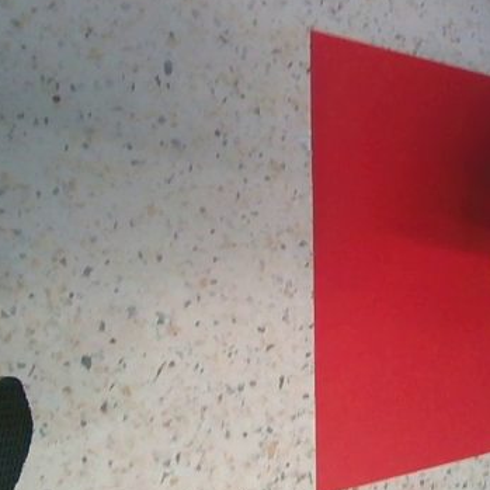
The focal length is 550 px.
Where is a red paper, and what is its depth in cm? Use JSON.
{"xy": [445, 167], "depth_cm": 26.5}
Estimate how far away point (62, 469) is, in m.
0.168
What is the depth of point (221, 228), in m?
0.203
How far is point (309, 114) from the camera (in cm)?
22.8
